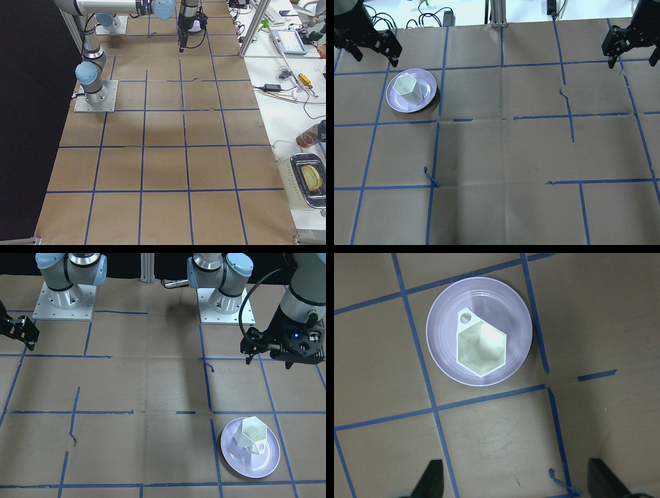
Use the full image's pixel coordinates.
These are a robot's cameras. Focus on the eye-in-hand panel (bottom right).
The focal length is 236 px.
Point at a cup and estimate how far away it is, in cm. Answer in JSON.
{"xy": [481, 347], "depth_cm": 43.2}
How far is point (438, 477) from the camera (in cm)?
13.4
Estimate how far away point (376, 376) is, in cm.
49.1
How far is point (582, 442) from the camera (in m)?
0.474
